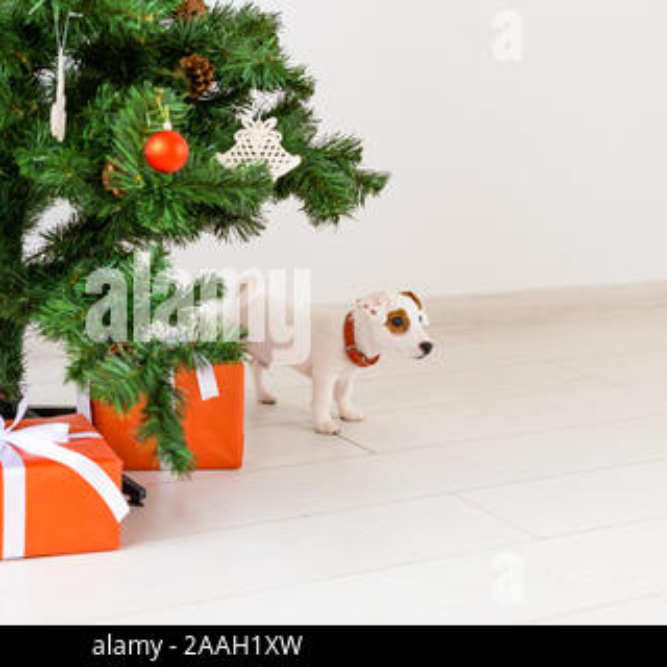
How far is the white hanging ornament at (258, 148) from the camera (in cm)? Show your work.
Opposite edges: (216, 158), (301, 158)
Physical size ≈ 9.0 cm
Size in pixels = 301 − 216 = 85 px
Focal length ≈ 1130 px
Depth = focal length × physical size / size in pixels = 1130 × 9.0 / 85 = 119.6 cm
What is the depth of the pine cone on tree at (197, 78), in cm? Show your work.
Opposite edges: (190, 54), (208, 93)
Physical size ≈ 4.5 cm
Size in pixels = √((208 − 190)² + (93 − 54)²) = 43 px
Depth = focal length × physical size / size in pixels = 1130 × 4.5 / 43 = 118.3 cm
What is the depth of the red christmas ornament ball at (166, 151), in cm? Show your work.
Opposite edges: (143, 151), (189, 151)
Physical size ≈ 4.0 cm
Size in pixels = 189 − 143 = 46 px
Depth = focal length × physical size / size in pixels = 1130 × 4.0 / 46 = 98.3 cm
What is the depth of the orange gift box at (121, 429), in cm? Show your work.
Opposite edges: (90, 416), (244, 416)
Physical size ≈ 19.7 cm
Size in pixels = 244 − 90 = 154 px
Depth = focal length × physical size / size in pixels = 1130 × 19.7 / 154 = 144.6 cm
